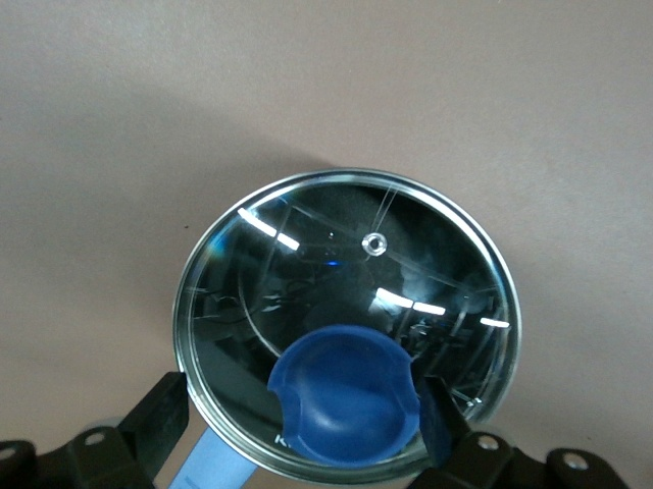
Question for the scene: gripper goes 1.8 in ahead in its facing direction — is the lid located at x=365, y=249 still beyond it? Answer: yes
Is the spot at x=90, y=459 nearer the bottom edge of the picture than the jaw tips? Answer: yes
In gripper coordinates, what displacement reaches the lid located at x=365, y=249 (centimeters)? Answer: 3.2 to the right / 5.5 up / 8.4 forward
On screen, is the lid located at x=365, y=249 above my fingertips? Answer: yes
